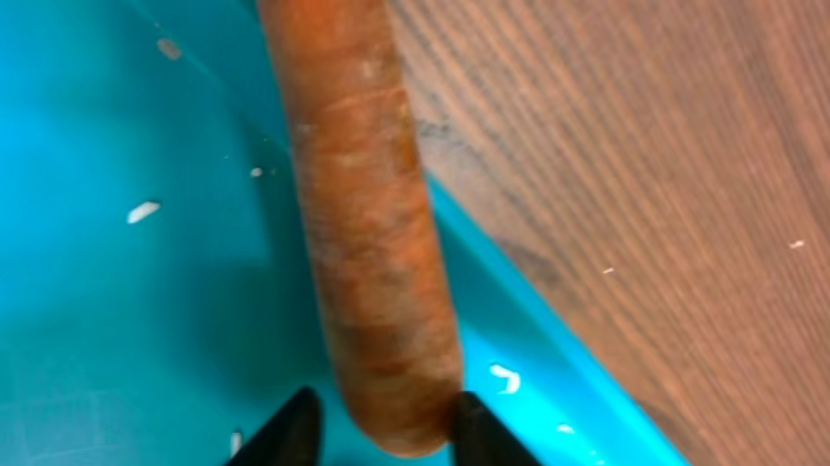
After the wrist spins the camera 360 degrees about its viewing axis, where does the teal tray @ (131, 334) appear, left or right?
left
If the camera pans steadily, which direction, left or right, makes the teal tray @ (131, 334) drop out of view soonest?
right
